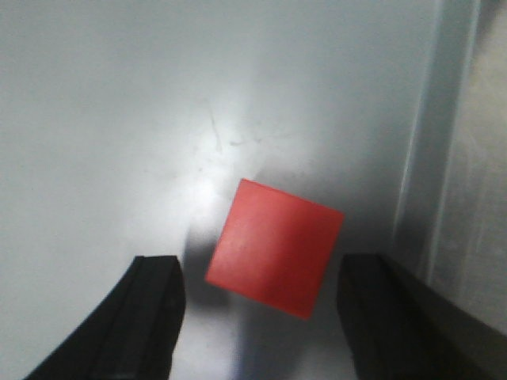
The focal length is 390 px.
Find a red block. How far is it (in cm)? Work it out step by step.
Location: (276, 248)
Opposite edges: (255, 300), (293, 195)
Span in pixels = sqrt((293 - 255)**2 + (300 - 195)**2) = 112 px
Real span ~ 3.5 cm
Depth = focal length * real span / span in pixels = 390 * 3.5 / 112 = 12.2 cm
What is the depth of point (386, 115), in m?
0.159
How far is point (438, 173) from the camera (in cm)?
14.2
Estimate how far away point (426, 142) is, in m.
0.151
